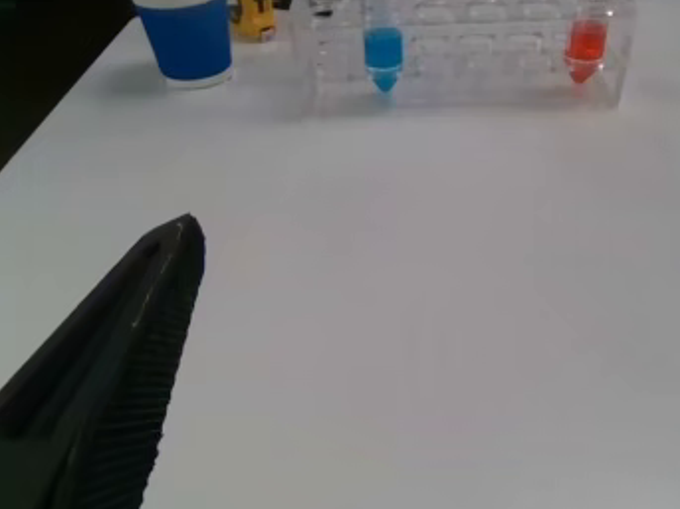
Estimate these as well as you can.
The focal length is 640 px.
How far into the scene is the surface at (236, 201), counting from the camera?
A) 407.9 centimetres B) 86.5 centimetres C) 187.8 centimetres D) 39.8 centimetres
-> D
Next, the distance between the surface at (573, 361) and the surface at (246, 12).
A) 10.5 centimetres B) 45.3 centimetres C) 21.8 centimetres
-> B
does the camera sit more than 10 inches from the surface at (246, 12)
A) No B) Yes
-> B
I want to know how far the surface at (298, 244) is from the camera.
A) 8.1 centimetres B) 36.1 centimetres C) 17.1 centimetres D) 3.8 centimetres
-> B
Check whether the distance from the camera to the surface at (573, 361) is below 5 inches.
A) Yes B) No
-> B
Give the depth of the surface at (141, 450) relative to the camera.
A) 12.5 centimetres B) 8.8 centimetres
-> B
